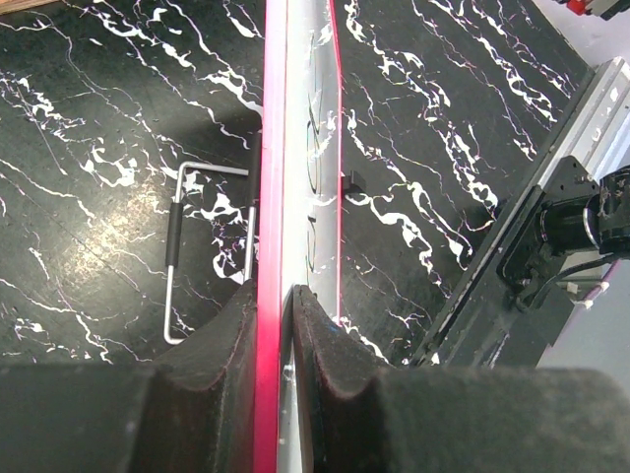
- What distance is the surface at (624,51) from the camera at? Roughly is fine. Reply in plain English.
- I'd say 24 inches.
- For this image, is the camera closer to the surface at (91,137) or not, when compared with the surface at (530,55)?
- Yes.
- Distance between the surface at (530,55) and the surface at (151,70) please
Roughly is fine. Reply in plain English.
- My estimate is 18 inches.
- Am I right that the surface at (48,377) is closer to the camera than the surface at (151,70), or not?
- Yes.
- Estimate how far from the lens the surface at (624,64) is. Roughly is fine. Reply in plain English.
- Looks like 25 inches.
